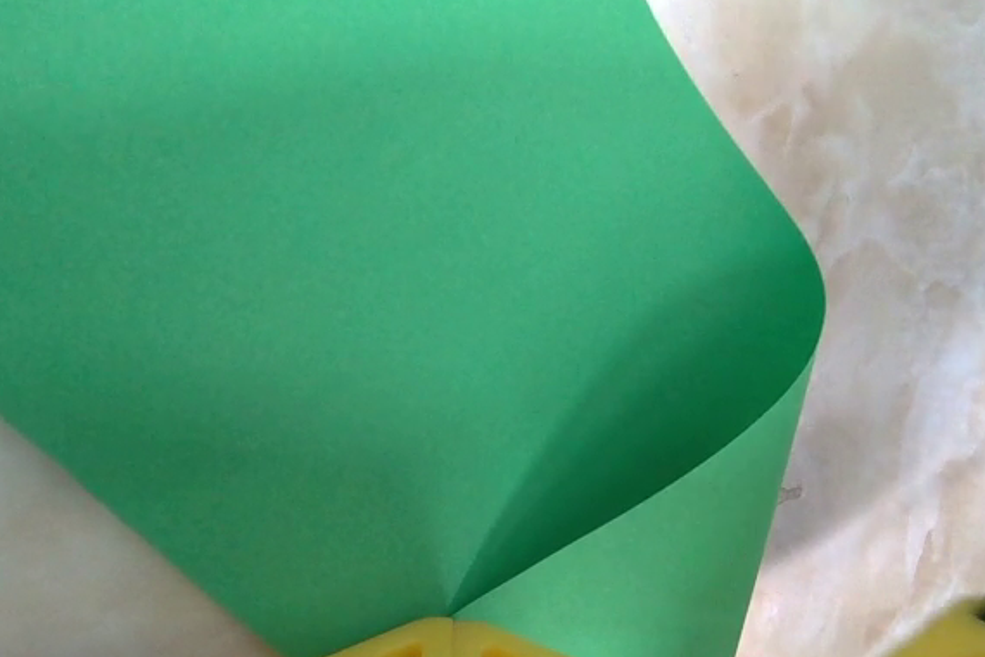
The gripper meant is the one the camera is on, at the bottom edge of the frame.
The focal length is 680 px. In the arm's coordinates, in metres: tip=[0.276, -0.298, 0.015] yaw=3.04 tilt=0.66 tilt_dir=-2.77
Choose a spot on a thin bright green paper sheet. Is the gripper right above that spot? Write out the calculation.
Thin bright green paper sheet: pixel (400, 294)
Where the gripper would land: (449, 649)
Gap right in the image ≈ -0.007 m
Gap up in the image ≈ 0.050 m
Image right, in the arm's axes = (cos(yaw), sin(yaw)) = (cos(3.04), sin(3.04)) = (-0.995, 0.101)
Image up, in the arm's axes = (-sin(yaw), cos(yaw)) = (-0.101, -0.995)
Move = gap right × image right + gap up × image up = -0.007 × (-0.995, 0.101) + 0.050 × (-0.101, -0.995) = (0.002, -0.050) m
New position = tip + move = (0.276, -0.298) + (0.002, -0.050) = (0.278, -0.348) m
Distance to move = √(0.002² + (-0.050)²) = 0.050 m
Lined up (within 0.02 m)? 0.050 ≥ 0.02, so no
